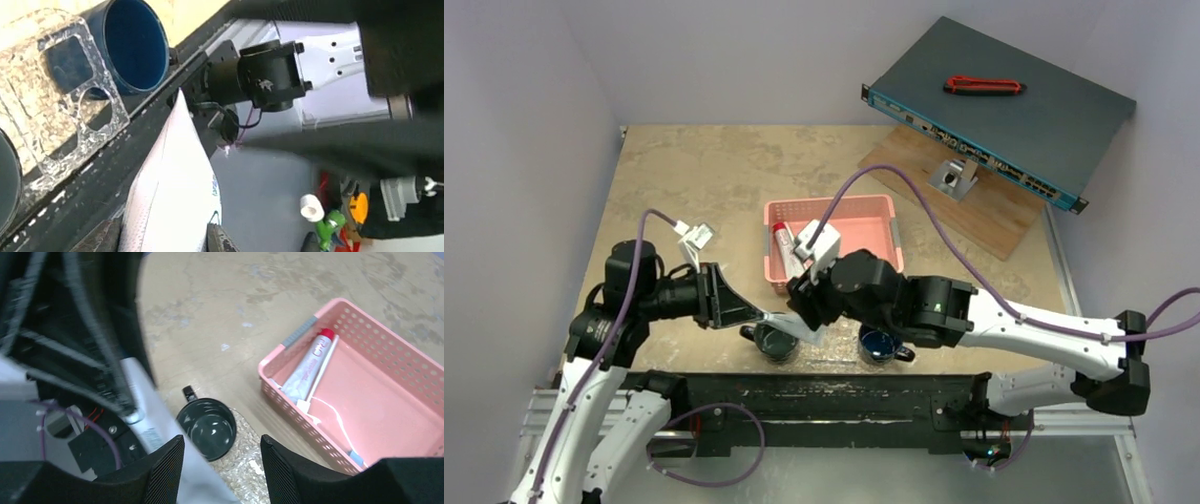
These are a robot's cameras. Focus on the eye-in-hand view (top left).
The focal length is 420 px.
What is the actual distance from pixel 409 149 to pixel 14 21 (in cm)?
35.1

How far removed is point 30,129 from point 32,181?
48mm

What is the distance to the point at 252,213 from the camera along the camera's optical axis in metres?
0.693

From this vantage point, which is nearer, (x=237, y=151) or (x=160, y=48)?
(x=160, y=48)

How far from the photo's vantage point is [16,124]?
1.179 feet

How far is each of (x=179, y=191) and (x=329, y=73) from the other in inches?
16.19

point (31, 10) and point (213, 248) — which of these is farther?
point (31, 10)

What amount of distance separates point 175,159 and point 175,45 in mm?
430

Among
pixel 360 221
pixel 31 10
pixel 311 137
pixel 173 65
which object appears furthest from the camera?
pixel 360 221

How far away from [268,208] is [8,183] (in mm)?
536

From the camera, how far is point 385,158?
0.171 meters

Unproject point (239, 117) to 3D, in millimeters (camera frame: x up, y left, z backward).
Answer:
(13, -26, -670)

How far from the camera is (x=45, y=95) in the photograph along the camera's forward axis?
39.1cm

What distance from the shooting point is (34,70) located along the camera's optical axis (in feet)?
1.259

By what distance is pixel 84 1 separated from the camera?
1.484 feet

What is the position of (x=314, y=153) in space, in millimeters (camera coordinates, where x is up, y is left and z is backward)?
(-12, -37, -177)

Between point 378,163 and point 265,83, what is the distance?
0.374 m

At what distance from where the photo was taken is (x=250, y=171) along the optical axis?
70.6 centimetres

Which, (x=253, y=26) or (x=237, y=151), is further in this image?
(x=253, y=26)

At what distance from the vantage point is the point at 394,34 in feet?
0.620

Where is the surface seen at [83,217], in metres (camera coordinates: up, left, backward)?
(-0.091, 0.139, -0.407)

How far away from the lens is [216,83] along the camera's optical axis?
60.2 cm

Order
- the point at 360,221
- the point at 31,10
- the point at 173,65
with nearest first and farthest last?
the point at 31,10 → the point at 173,65 → the point at 360,221
